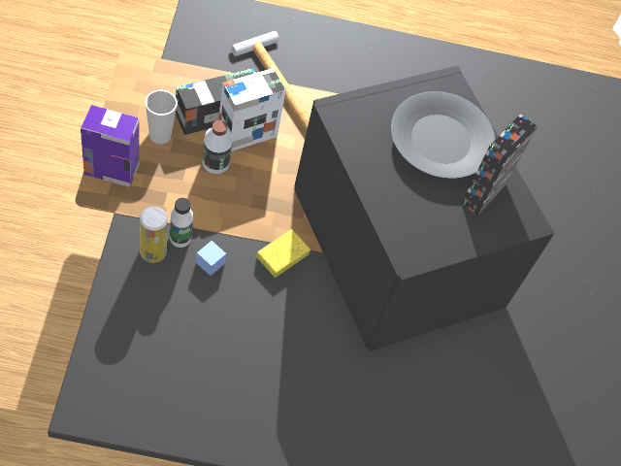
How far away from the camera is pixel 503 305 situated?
7.002 ft

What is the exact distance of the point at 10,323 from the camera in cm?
275.9

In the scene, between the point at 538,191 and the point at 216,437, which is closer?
the point at 216,437

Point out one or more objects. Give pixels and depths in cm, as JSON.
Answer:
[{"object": "hammer", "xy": [269, 63], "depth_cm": 236.2}, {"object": "bottle", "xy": [217, 148], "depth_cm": 214.3}]

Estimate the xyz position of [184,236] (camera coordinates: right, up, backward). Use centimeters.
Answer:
(-24.9, -0.7, -208.6)

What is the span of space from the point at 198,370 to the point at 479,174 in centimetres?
64.4

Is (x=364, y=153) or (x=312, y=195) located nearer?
(x=364, y=153)

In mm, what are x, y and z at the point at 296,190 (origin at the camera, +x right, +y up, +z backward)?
(-30, 89, -2215)

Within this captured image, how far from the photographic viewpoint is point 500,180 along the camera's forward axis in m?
1.839

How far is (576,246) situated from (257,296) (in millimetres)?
704

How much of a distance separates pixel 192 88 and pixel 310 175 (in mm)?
328

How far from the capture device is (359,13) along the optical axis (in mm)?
3495

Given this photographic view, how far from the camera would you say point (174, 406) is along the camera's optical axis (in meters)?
1.946

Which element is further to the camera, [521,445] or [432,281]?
[521,445]

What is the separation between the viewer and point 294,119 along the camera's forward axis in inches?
91.44

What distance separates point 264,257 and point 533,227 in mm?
537

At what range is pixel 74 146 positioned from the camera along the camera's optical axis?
3.070 metres

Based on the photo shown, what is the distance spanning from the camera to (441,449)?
6.480 ft
